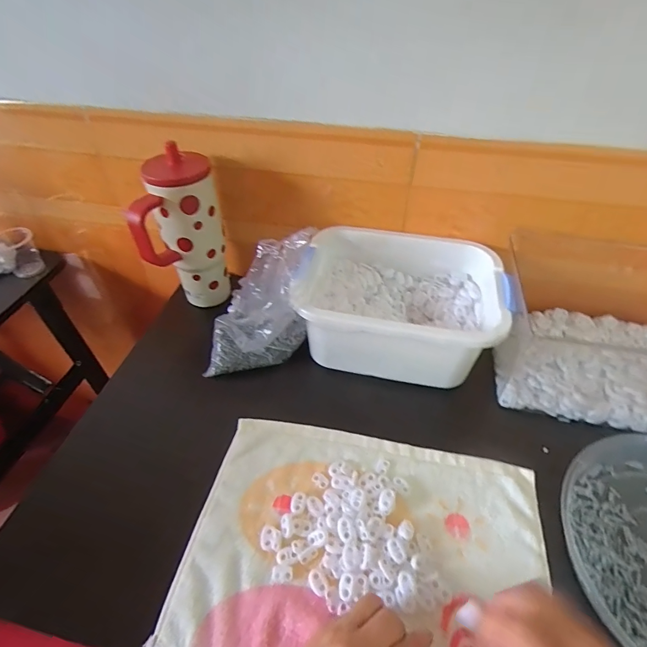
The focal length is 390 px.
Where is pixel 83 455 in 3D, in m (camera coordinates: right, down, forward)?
(-0.311, 0.171, 0.505)

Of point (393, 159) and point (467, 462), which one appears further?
point (393, 159)

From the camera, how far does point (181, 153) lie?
0.499 metres

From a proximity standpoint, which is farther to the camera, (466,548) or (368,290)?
(368,290)

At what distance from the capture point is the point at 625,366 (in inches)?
20.23

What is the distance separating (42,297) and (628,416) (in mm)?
925

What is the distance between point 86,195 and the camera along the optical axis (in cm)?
78.5

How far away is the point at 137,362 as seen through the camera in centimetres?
55.4

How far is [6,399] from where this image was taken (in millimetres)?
750

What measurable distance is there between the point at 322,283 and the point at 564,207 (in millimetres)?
320

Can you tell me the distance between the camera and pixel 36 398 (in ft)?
2.597

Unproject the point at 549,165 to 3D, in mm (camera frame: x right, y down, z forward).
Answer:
(267, -186, 460)

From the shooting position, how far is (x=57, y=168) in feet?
2.293

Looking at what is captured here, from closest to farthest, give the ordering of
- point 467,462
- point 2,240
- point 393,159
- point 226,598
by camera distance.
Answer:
point 226,598, point 467,462, point 393,159, point 2,240

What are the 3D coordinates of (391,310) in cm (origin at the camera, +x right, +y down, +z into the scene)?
(9.4, -1.9, 54.1)

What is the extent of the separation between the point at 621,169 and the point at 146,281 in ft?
2.734

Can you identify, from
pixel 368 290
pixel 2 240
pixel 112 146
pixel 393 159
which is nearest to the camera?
pixel 393 159

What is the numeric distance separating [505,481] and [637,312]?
0.352 meters

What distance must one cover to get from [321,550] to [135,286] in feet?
2.277

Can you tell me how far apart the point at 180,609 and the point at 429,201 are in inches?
20.76

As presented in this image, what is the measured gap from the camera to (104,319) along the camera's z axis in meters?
1.011

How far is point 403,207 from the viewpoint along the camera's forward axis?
1.757 ft
